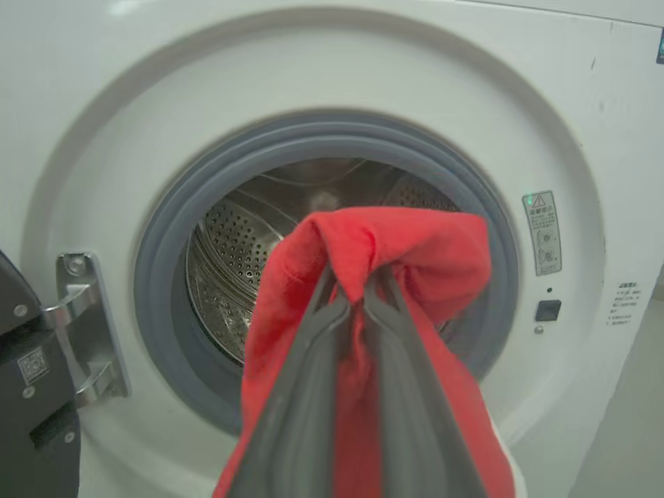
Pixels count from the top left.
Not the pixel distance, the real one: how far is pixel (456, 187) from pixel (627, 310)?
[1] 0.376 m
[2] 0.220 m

[2]

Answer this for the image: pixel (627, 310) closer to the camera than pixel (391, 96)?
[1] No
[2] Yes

[1]

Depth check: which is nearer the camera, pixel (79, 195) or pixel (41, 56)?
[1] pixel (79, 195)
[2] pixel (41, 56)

[2]

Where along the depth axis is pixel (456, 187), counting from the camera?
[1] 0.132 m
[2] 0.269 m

[2]

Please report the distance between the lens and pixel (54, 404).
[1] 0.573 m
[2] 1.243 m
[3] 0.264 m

[3]

